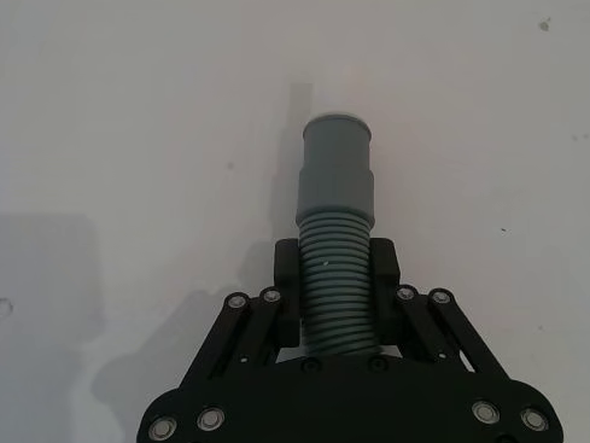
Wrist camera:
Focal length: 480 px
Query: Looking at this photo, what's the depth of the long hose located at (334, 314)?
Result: About 15.1 cm from the camera.
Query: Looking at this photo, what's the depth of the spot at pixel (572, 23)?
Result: About 20.3 cm from the camera.
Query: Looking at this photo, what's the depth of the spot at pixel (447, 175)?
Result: About 16.6 cm from the camera.
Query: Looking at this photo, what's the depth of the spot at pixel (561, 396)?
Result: About 14.2 cm from the camera.
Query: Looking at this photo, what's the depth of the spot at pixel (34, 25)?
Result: About 17.6 cm from the camera.
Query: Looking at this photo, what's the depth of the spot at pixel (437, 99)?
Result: About 17.9 cm from the camera.
